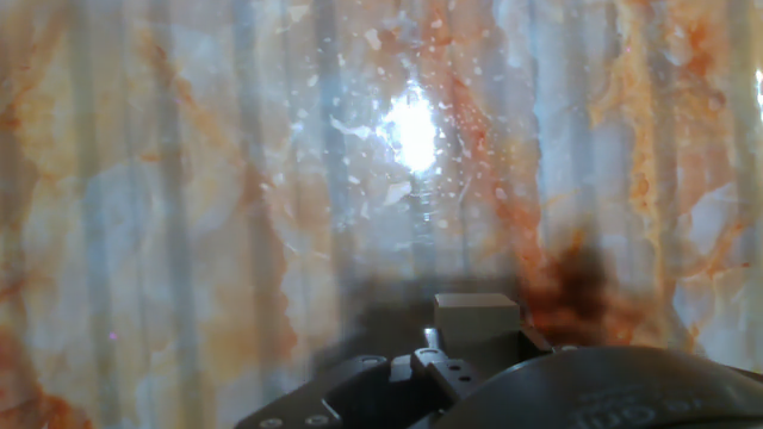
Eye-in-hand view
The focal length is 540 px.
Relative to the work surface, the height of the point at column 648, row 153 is 0.0 cm.
